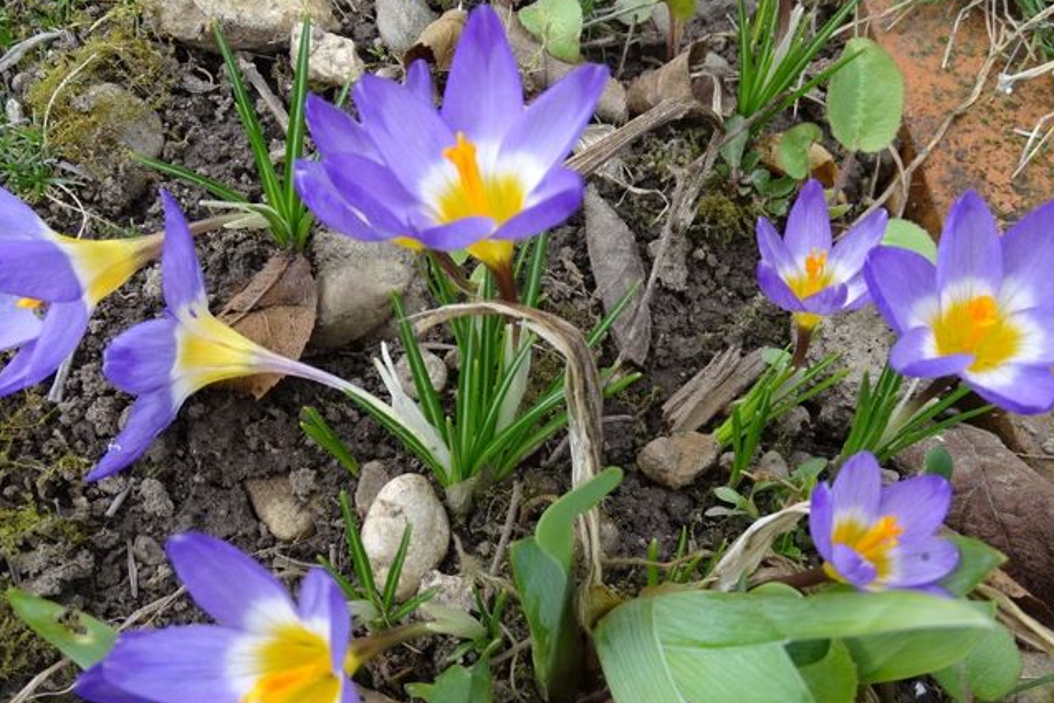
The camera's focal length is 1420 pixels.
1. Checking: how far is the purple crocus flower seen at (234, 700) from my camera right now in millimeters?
272
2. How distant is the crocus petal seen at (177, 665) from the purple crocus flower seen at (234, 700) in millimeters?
13
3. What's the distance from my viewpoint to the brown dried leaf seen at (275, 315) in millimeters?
389
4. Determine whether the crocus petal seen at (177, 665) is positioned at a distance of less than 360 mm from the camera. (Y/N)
Y
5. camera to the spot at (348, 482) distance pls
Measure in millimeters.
379
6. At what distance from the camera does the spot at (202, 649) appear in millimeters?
274
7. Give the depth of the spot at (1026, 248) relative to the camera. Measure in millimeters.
318
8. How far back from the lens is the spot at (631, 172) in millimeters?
436
